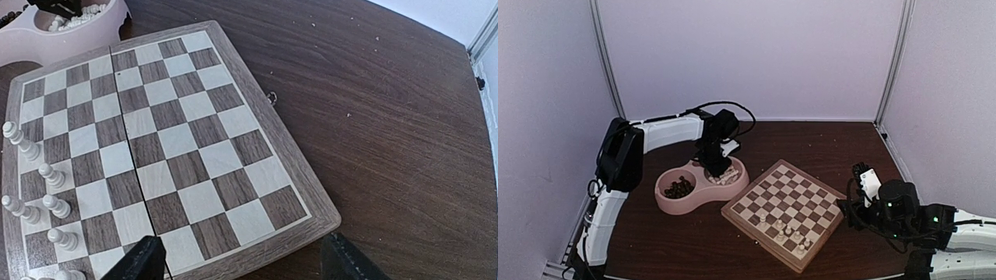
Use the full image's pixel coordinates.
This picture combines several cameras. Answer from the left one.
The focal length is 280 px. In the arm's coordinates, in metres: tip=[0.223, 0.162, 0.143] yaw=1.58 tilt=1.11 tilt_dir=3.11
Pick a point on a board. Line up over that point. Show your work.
Board: at (176, 144)
Going straight down, the gripper lands at: (233, 274)
Offset right in the picture ≈ -0.051 m
Offset up in the picture ≈ 0.109 m
Picture right, in the arm's axes = (cos(yaw), sin(yaw)) = (cos(1.58), sin(1.58)) = (-0.009, 1.000)
Picture up, in the arm's axes = (-sin(yaw), cos(yaw)) = (-1.000, -0.009)
Move = offset right · picture right + offset up · picture up = -0.051 · (-0.009, 1.000) + 0.109 · (-1.000, -0.009) = (-0.109, -0.052) m
New position = tip + move = (0.223, 0.162) + (-0.109, -0.052) = (0.114, 0.110) m
Length of the move = √((-0.109)² + (-0.052)²) = 0.121 m
Already lined up (within 0.02 m)? 0.121 ≥ 0.02, so no
